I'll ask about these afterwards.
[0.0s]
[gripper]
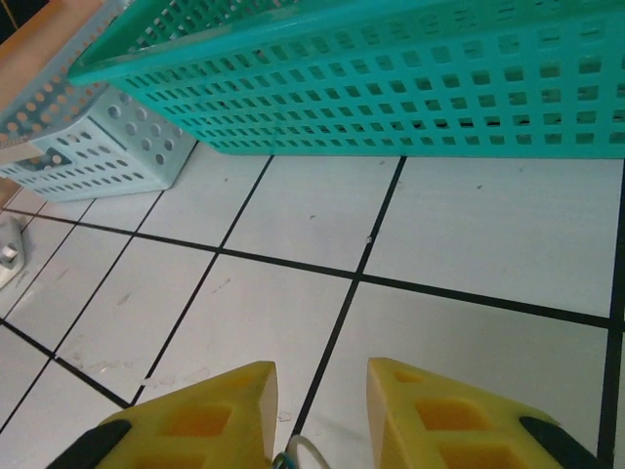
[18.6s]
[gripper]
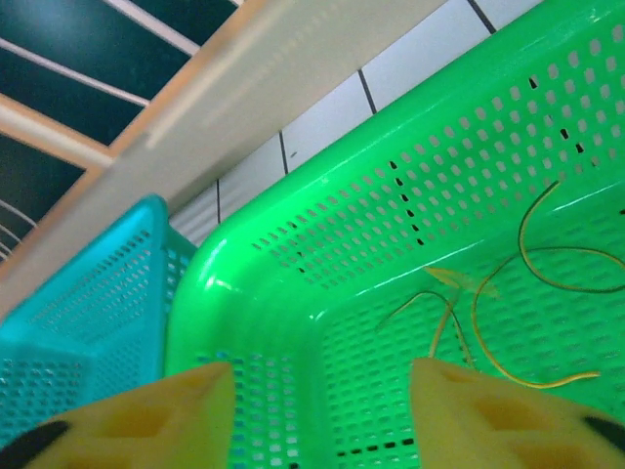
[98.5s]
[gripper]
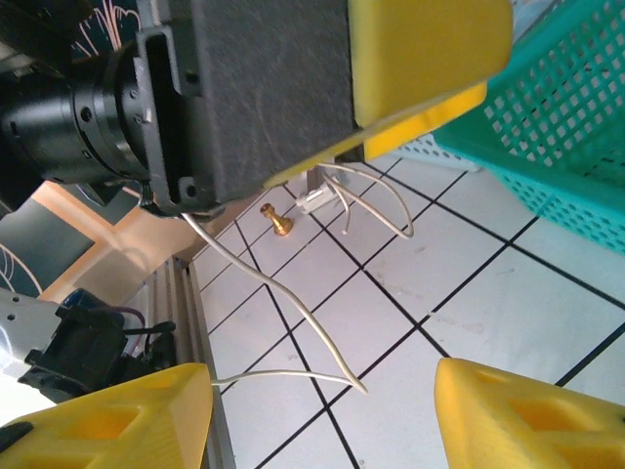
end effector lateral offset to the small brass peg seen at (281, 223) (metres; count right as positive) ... -0.046
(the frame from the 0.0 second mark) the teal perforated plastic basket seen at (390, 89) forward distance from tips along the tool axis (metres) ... 0.099
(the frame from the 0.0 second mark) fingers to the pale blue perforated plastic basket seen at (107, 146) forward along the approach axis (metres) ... 0.202
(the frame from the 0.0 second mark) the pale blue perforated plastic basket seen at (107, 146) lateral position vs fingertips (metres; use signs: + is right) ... -0.147
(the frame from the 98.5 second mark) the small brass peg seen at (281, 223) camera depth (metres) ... 0.521
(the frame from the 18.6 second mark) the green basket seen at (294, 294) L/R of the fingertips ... left
